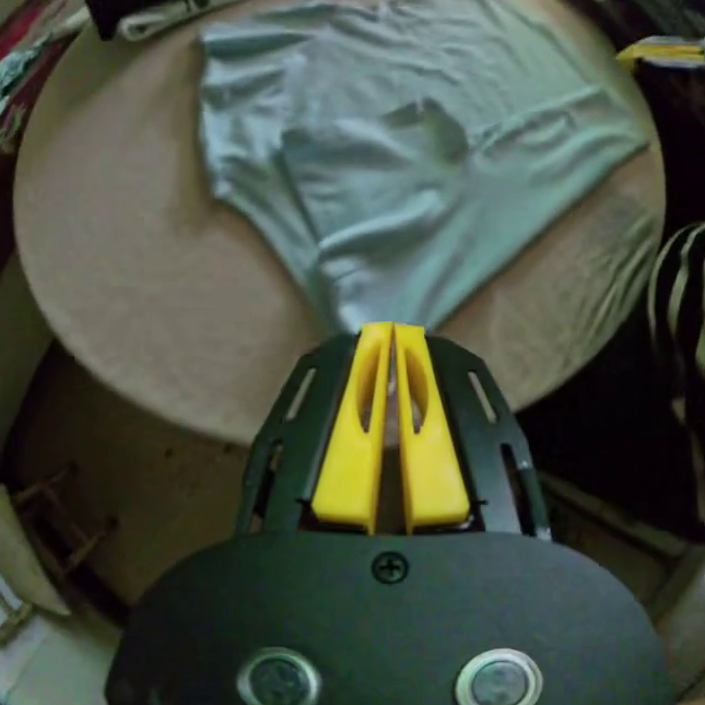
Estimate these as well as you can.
(1) What's the camera's distance to the surface at <164, 254>? Don't use digits.
Solution: twenty-two centimetres
(2) Camera distance of the surface at <407, 118>? Don't use digits.
Solution: twenty-three centimetres
(3) Tell me if the surface at <314, 459> is farther away than the surface at <495, 228>.
Solution: no
